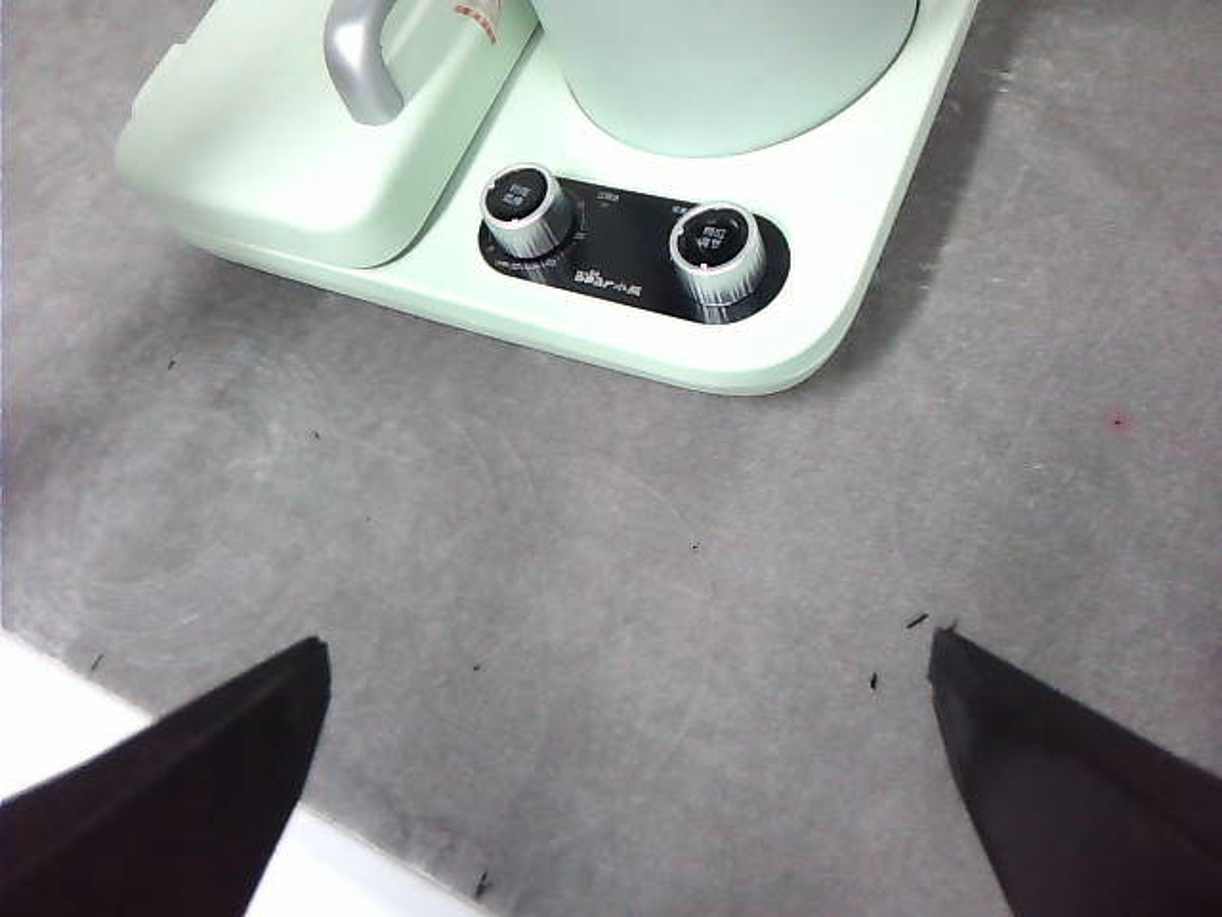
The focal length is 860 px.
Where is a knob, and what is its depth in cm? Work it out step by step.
Pixel: (527, 209)
Edges: (498, 173), (554, 248)
Apparent size = sqrt((554 - 498)^2 + (248 - 173)^2) = 94 px
Actual size ≈ 3.8 cm
Depth = focal length * actual size / apparent size = 860 * 3.8 / 94 = 34.8 cm
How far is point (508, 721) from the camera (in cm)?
33.8
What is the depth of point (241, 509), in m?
0.41
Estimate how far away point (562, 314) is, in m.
0.34
